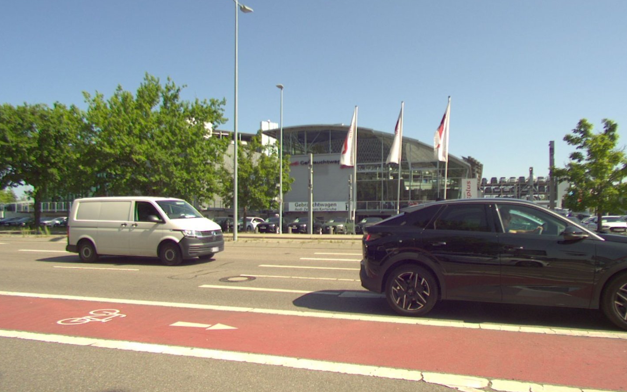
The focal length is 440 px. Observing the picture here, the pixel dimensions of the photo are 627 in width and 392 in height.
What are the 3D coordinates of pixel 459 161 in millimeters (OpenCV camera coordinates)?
(14880, -3374, 44544)

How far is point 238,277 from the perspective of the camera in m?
10.2

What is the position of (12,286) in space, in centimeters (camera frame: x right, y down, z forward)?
(-650, 189, 942)

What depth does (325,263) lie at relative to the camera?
12.6m

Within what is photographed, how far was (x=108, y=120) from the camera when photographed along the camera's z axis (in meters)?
32.6

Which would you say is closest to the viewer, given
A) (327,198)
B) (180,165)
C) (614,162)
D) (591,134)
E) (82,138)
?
(591,134)

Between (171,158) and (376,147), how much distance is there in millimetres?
27655

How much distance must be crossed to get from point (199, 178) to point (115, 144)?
6.43 m

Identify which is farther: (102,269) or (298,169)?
(298,169)

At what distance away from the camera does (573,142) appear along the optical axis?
25.2m

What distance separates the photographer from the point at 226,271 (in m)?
11.4

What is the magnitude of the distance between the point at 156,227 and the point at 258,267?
9.95 ft

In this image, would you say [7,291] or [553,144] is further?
[553,144]

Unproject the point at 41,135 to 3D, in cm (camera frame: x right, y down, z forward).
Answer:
(-2516, -540, 4107)

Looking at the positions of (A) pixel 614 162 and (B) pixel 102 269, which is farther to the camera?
(A) pixel 614 162

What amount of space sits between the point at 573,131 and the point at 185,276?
23972 mm

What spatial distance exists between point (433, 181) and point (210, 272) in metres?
38.7

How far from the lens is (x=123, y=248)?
1248cm

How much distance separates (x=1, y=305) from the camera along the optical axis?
7.45m

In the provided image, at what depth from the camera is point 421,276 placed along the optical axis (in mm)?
6098

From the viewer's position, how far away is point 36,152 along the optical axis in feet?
125

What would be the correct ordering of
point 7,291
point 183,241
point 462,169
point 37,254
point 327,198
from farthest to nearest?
point 327,198 → point 462,169 → point 37,254 → point 183,241 → point 7,291

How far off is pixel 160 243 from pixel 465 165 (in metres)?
37.8
